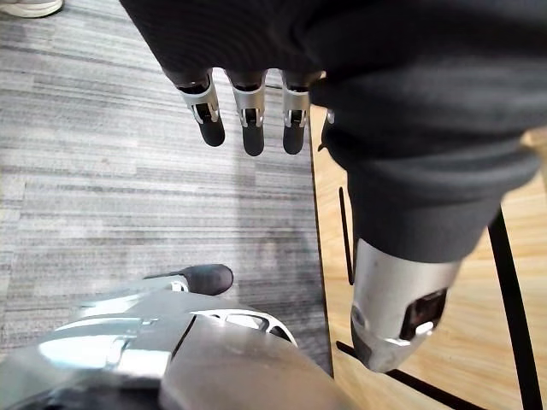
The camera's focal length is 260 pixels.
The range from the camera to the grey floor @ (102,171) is 595 mm.
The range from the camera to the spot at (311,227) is 720 mm.
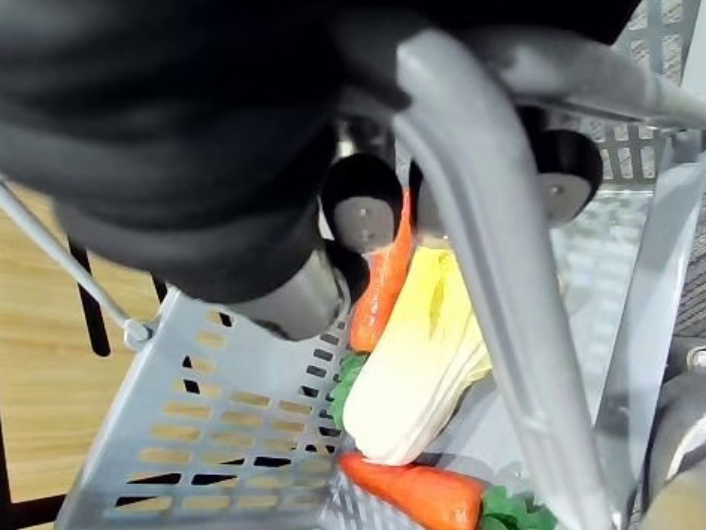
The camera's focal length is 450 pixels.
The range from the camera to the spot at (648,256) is 149 mm.
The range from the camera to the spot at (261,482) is 312 mm.
